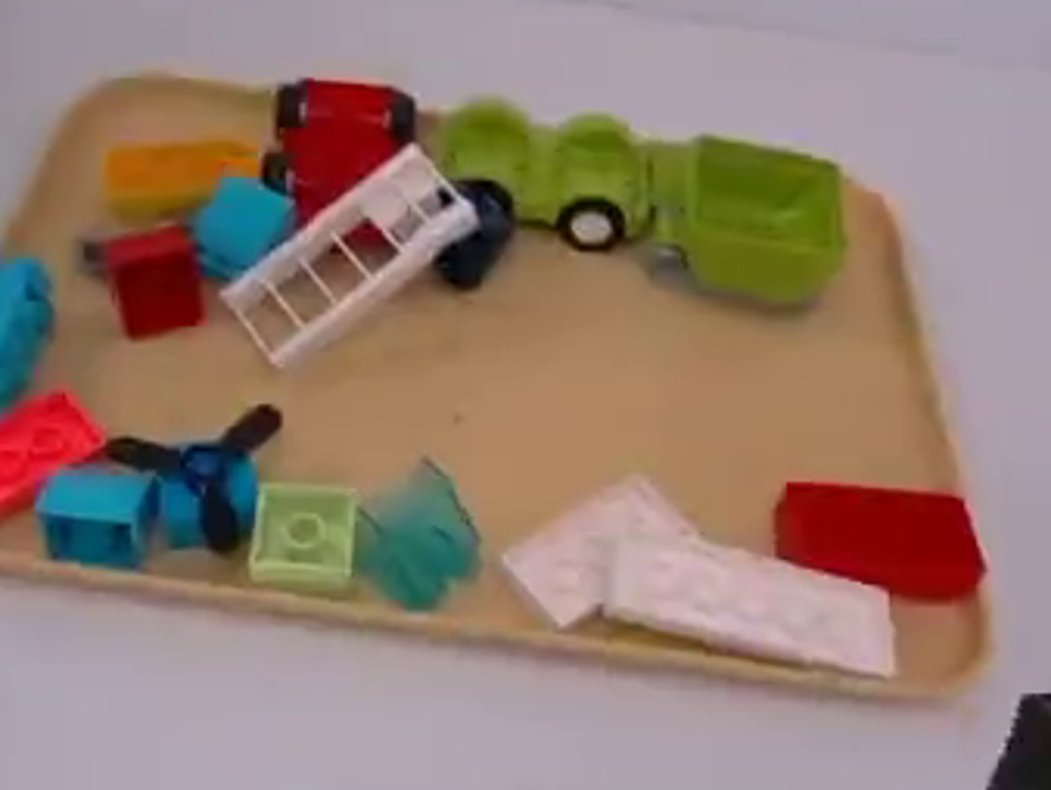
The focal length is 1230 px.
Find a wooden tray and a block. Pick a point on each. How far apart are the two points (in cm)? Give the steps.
Wooden tray: at (555, 384), depth ≈ 48.2 cm
Block: at (713, 595), depth ≈ 40.1 cm
Gap in the image plane ≈ 7.9 cm
Depth gap = 48.2 - 40.1 = 8.1 cm
Distance = √(gap in the image plane² + depth gap²) = √(7.9² + 8.1²) = 11.3 cm
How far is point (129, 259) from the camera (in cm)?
46.5
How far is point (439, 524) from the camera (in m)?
0.406
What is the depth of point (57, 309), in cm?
48.5
